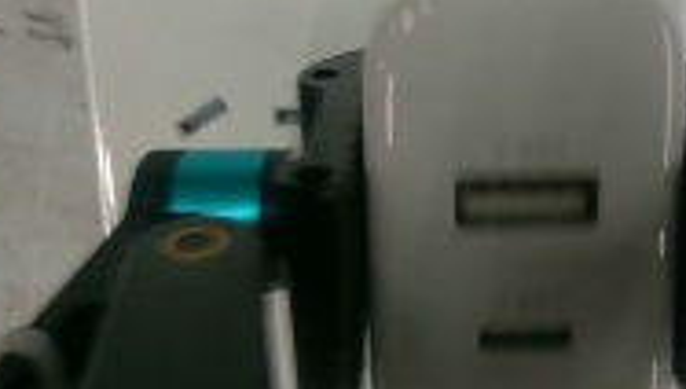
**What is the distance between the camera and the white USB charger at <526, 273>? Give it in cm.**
6.6 cm.

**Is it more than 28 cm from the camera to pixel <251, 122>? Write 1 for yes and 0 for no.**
0

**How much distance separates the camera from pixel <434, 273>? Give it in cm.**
6.7 cm.

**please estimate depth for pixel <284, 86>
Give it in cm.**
11.6 cm.

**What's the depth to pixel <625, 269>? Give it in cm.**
6.6 cm.

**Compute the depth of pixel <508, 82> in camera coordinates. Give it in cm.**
6.2 cm.

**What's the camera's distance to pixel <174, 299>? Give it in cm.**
6.2 cm.

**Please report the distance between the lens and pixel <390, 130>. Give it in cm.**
6.5 cm.

